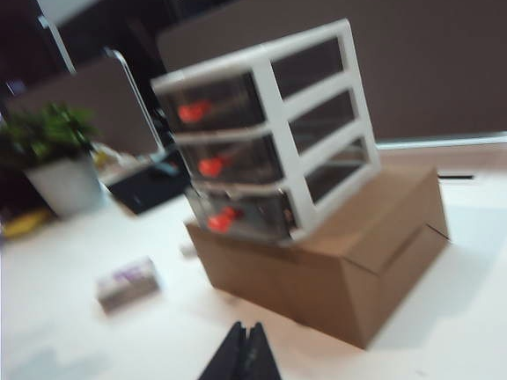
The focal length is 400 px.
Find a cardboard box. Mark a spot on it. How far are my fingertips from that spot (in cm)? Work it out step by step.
Where the fingertips would meet: pixel (249, 339), depth ≈ 9.6 cm
Cardboard box: pixel (339, 281), depth ≈ 32.2 cm
Ahead = object depth − fingertip depth = 32.2 − 9.6 = 22.6 cm
Right of the fingertips ≈ 5.1 cm
Down from the fingertips ≈ 4.2 cm
Straight-line distance = √(ahead² + right² + down²) = √(22.6² + 5.1² + 4.2²) = 23.5 cm
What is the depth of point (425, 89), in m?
0.67
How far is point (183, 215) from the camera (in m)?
0.78
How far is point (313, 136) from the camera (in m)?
0.38
